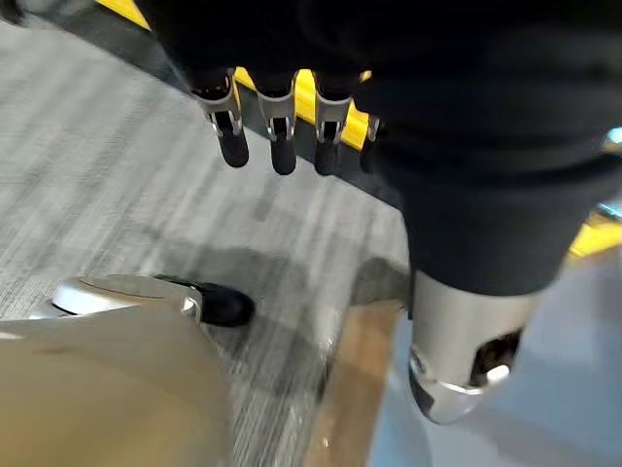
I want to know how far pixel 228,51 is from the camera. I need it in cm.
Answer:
7.3
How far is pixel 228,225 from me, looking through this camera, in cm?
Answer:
56.0
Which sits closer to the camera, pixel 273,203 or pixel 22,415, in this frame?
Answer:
pixel 22,415
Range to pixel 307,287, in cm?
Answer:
57.0
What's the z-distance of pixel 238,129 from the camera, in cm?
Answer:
15.6
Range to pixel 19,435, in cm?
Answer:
7.4
